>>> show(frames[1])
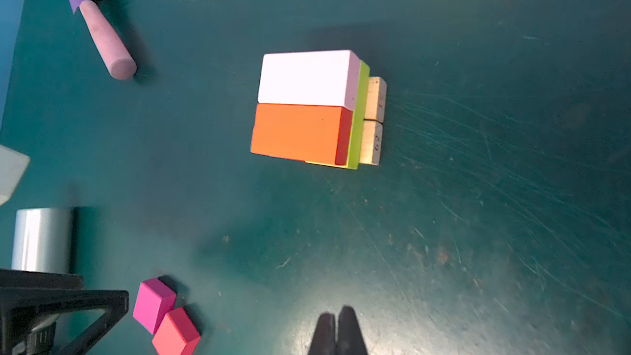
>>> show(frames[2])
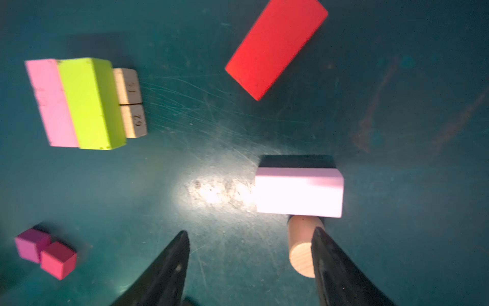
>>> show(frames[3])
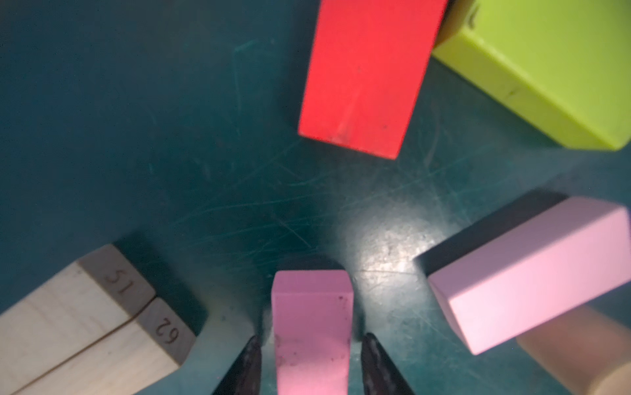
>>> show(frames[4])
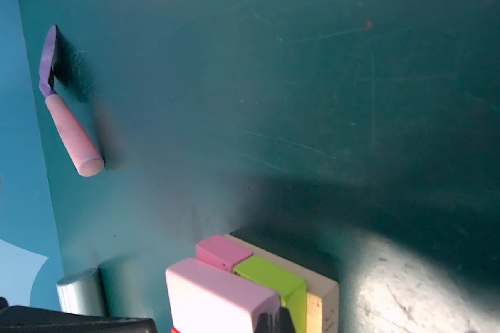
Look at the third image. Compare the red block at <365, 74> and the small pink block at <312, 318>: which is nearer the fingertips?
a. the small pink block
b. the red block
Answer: a
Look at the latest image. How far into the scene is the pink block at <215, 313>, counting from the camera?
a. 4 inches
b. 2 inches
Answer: a
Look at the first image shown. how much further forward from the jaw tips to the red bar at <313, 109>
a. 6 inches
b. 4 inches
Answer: b
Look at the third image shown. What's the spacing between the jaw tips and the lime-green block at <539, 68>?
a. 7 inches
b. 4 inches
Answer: b
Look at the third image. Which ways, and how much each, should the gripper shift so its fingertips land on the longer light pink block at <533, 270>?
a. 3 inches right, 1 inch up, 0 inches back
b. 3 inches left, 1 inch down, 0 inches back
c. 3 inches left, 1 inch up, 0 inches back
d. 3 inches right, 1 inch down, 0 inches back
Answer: a
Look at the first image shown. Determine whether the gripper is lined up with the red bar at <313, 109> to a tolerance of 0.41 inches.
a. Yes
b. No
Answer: b
